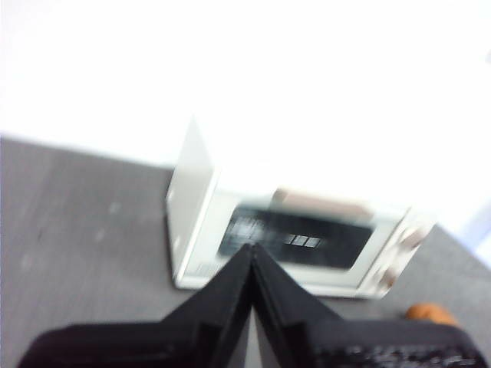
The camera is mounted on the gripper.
What lateral correction lines the TCP up with the oven seen at (291, 238) in centimetres? -> right by 5.4
What's the camera's distance to the oven seen at (291, 238) in centimetres? Number only. -> 47.0
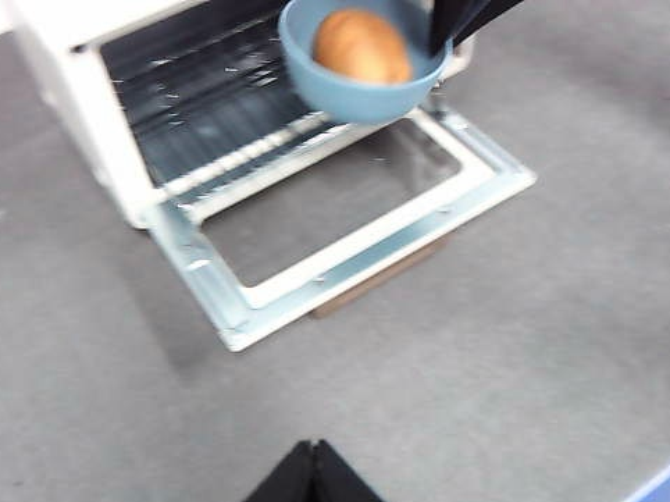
What lateral correction lines the TCP up with the bowl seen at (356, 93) in centimetres? -> right by 2.9
What's the camera's distance to the bowl in centimetres? Number only. -> 42.4
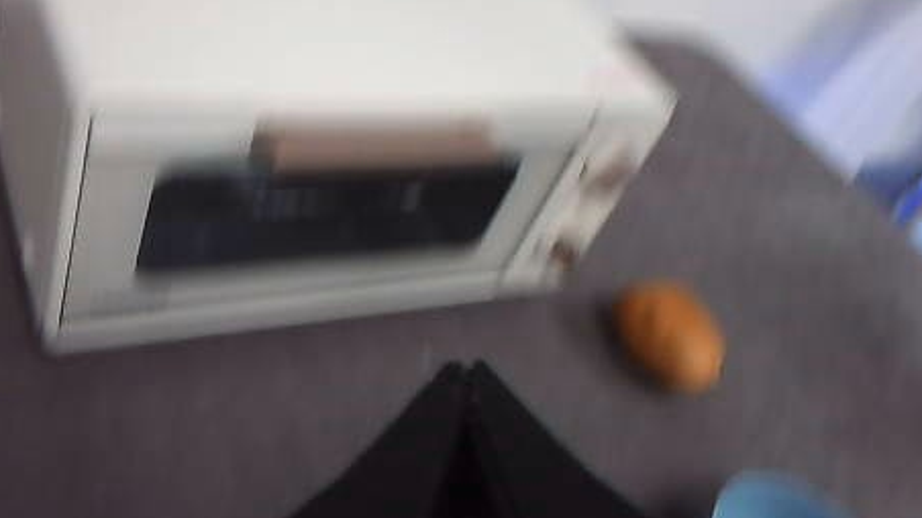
What lateral correction lines the TCP up with the oven in centimetres? -> left by 7.9
What's the camera's distance to the oven in centimetres? Number only. -> 45.2
